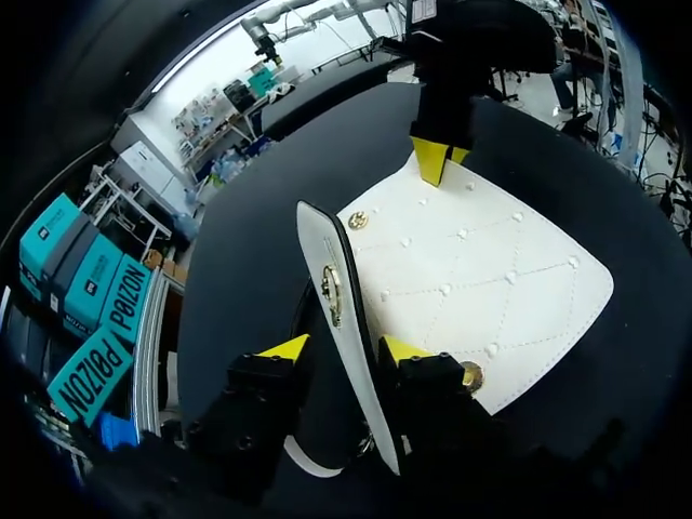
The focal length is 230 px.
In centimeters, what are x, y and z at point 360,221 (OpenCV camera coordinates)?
(1.3, -3.1, 19.0)

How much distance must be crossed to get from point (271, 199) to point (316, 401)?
342 mm

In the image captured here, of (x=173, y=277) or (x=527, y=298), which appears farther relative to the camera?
(x=173, y=277)

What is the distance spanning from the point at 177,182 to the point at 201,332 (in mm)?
4547

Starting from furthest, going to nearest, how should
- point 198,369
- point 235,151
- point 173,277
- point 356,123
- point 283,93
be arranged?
point 235,151
point 283,93
point 173,277
point 356,123
point 198,369

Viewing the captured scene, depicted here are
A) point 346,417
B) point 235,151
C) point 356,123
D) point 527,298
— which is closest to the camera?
point 527,298

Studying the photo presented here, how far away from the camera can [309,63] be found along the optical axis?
10.157 feet

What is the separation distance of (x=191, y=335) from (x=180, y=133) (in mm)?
5056

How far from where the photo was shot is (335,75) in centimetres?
101.6

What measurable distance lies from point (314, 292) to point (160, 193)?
4.188 meters

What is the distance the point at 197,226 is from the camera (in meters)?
2.926

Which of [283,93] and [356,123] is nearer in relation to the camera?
[356,123]

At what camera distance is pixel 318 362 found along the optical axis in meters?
0.184

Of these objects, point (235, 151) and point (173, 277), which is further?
point (235, 151)

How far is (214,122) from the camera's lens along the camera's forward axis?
3408 mm

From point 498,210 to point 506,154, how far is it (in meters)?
0.156

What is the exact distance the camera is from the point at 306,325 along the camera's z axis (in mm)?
211

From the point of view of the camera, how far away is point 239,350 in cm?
23.2

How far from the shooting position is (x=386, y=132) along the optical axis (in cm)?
34.5

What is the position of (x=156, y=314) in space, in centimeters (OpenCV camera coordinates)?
(-67.0, 20.0, 58.6)

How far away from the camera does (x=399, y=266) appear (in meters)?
0.151

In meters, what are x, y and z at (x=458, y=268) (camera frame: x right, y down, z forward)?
(0.065, 0.006, 0.121)

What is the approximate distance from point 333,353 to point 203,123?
5.048 meters
